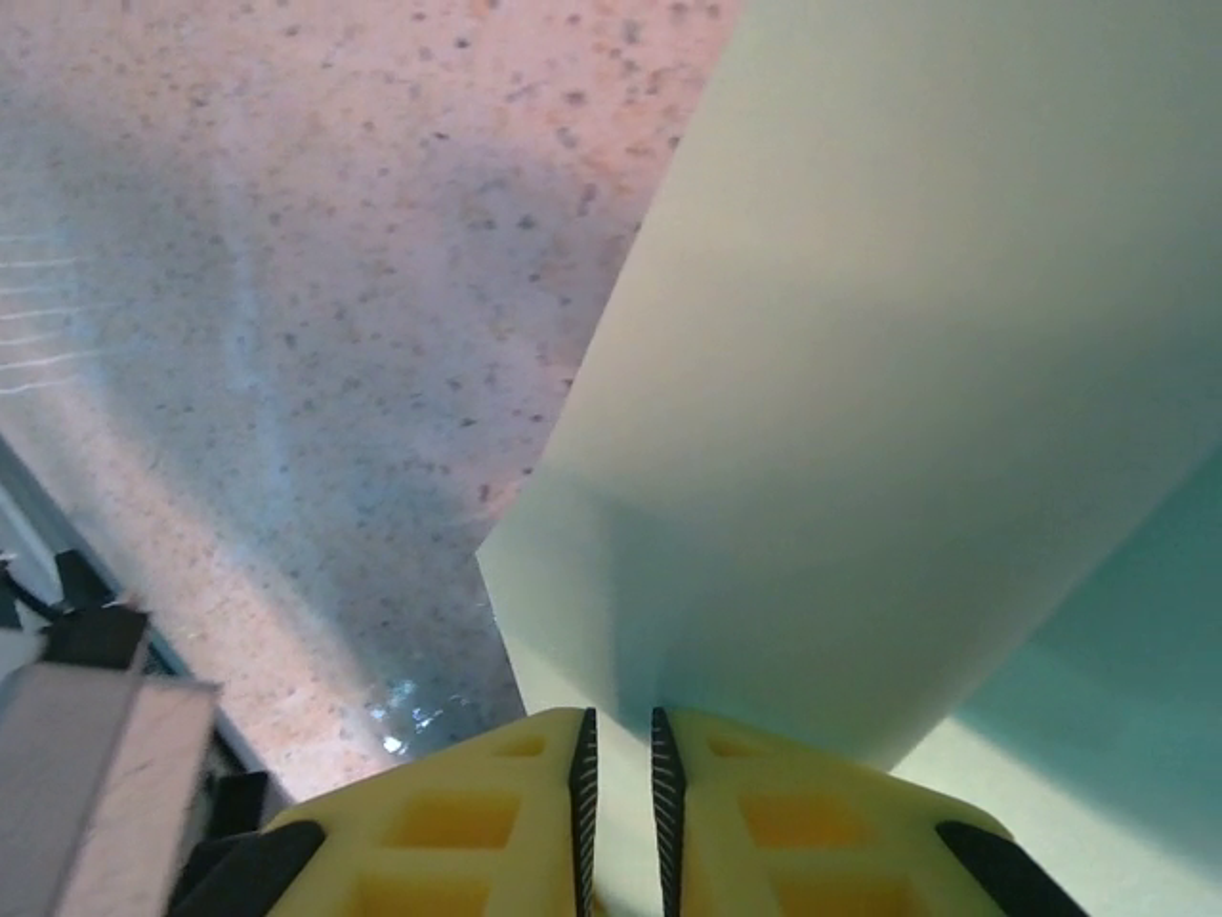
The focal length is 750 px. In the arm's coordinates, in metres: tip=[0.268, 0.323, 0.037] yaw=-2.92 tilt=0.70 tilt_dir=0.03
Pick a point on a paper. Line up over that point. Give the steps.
Paper: pixel (898, 383)
Spot straight below the gripper: (656, 718)
Offset right in the image ≈ 0.025 m
Offset up in the image ≈ 0.048 m
Image right, in the arm's axes = (cos(yaw), sin(yaw)) = (cos(-2.92), sin(-2.92)) = (-0.976, -0.220)
Image up, in the arm's axes = (-sin(yaw), cos(yaw)) = (0.220, -0.976)
Move = offset right · image right + offset up · image up = 0.025 · (-0.976, -0.220) + 0.048 · (0.220, -0.976) = (-0.014, -0.052) m
Goal = tip + move = (0.268, 0.323) + (-0.014, -0.052) = (0.254, 0.271) m
Length of the move = √((-0.014)² + (-0.052)²) = 0.054 m
Lined up already (within 0.02 m)? 0.054 ≥ 0.02, so no
